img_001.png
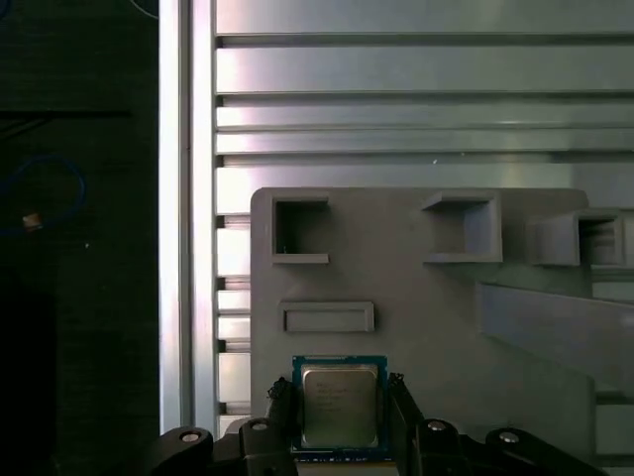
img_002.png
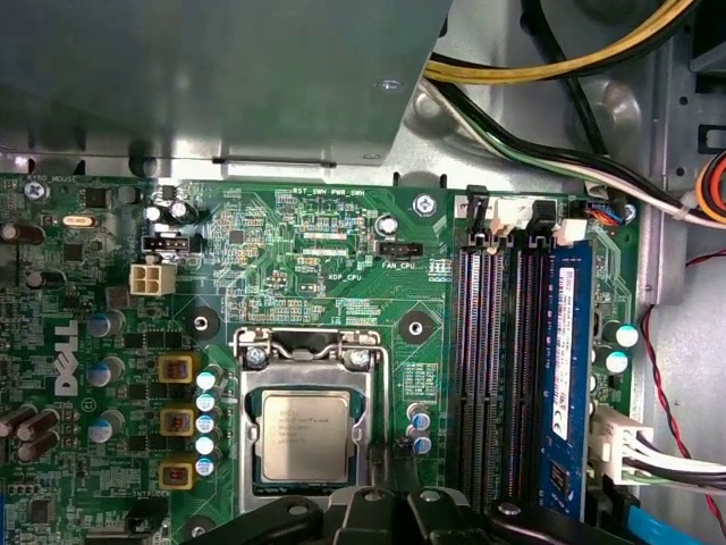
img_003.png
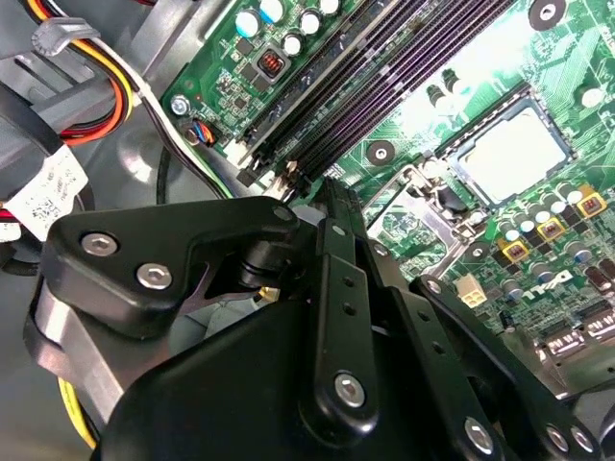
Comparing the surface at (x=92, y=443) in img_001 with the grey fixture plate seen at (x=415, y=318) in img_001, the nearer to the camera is the grey fixture plate seen at (x=415, y=318) in img_001.
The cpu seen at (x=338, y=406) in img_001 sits 14.4 cm from the camera.
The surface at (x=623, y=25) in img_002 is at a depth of 16.7 cm.
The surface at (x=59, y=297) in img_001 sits 108.2 cm from the camera.
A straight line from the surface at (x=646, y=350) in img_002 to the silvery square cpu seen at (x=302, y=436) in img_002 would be 13.1 cm long.
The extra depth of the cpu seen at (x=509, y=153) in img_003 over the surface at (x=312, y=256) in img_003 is 4.4 cm.
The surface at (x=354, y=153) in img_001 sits 25.7 cm from the camera.
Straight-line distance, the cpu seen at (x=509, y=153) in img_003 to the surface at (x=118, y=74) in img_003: 14.8 cm.
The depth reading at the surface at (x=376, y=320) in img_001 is 24.5 cm.
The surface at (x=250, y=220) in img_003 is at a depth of 10.4 cm.
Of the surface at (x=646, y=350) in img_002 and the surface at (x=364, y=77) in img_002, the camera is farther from the surface at (x=646, y=350) in img_002.
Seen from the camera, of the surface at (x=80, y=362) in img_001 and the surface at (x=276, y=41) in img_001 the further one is the surface at (x=80, y=362) in img_001.
